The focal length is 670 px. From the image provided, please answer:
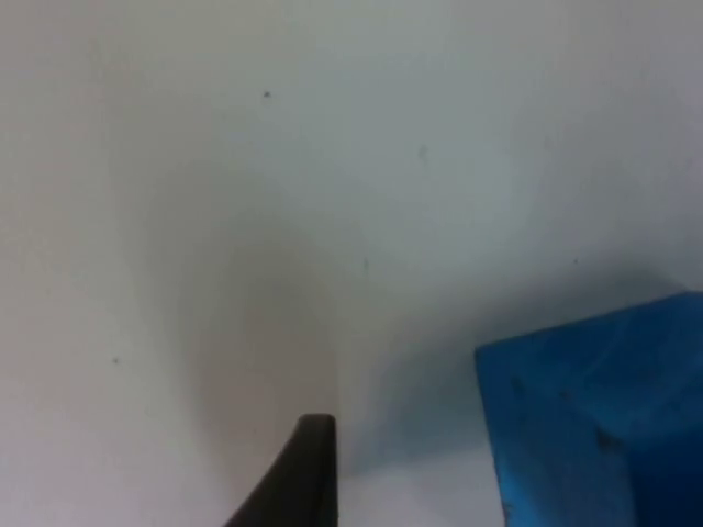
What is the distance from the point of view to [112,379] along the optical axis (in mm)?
119

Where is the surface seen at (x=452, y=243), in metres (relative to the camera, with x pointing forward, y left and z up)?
(0.129, -0.018, 0.006)

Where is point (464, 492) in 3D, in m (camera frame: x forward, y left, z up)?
(0.136, -0.022, -0.044)

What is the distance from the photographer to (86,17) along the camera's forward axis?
0.11m

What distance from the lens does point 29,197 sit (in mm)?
112

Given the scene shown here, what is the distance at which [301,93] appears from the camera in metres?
0.12

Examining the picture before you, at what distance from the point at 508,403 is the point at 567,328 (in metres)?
0.02

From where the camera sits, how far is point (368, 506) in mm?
132

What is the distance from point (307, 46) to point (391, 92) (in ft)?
0.06

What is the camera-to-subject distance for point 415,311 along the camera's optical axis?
12.9cm

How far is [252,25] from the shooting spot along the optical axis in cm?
11.6

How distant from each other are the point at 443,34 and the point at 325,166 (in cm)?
3.2

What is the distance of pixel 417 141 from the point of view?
0.12 meters

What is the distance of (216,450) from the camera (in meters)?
0.12

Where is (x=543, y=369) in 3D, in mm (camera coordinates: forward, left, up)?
(115, -32, -16)

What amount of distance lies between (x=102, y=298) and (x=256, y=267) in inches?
1.05

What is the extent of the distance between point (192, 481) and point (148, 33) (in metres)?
0.08

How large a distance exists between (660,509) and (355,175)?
0.07 metres
